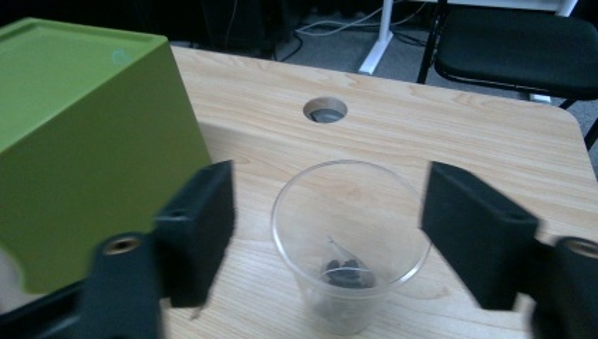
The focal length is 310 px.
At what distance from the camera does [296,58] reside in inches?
64.45

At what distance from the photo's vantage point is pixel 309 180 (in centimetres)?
15.6

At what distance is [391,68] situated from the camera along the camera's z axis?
1.486m

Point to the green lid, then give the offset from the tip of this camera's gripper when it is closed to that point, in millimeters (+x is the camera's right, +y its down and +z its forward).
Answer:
(85, 133), offset (-120, -25, 47)

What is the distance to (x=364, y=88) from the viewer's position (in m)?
0.371

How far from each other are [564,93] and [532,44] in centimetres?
17.3

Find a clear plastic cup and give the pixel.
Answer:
(350,239)

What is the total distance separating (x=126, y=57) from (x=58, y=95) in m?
0.046

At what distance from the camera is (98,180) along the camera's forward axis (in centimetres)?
17.2

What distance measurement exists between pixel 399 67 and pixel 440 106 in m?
1.281

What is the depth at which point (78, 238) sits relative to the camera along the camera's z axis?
0.556 ft

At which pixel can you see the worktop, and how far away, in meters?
(452, 141), 0.298 meters

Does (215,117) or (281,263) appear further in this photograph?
(215,117)

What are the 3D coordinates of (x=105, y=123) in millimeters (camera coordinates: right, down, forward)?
(-107, -25, 169)

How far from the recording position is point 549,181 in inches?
10.18

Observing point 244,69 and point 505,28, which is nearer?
point 244,69

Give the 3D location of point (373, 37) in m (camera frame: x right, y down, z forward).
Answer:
(0.428, -0.756, 1.756)

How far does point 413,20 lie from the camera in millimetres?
1762

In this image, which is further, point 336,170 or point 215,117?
point 215,117
